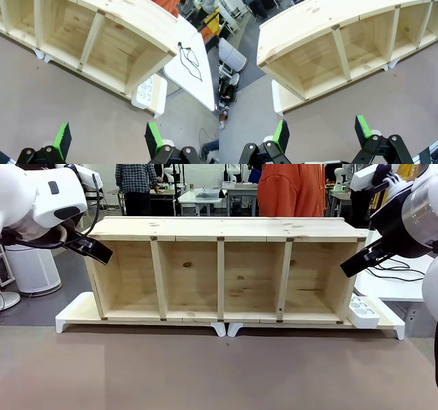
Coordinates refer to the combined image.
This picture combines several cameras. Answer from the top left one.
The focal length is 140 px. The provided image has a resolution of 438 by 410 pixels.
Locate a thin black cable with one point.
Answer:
[191,60]

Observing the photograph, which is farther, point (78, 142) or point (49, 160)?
point (78, 142)

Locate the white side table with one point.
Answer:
[197,88]

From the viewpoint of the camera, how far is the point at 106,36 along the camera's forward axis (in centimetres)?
55.9

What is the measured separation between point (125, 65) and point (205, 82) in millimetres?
838

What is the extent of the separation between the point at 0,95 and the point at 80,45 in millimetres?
381

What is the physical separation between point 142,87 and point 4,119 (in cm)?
54.1

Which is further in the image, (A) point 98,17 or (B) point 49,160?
(A) point 98,17

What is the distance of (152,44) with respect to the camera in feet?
1.557

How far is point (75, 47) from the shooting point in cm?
53.8

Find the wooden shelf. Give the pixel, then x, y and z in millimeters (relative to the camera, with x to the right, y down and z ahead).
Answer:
(109, 50), at (-1, -134, 591)

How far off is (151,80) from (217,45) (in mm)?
5525

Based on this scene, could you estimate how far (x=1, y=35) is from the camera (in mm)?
509

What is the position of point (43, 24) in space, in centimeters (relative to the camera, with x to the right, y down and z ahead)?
(-22.0, -19.8, 40.7)

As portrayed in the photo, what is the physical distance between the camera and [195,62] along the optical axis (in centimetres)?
102.6

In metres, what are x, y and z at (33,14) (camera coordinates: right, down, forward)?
(-0.360, -0.324, 0.539)

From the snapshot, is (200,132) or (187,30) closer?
(187,30)

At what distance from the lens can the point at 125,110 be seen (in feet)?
1.884

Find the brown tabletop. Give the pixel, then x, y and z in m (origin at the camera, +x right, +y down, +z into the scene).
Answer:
[39, 100], at (-0.257, 0.066, 0.464)

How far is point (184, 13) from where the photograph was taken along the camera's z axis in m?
4.182

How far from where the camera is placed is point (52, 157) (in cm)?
8.0
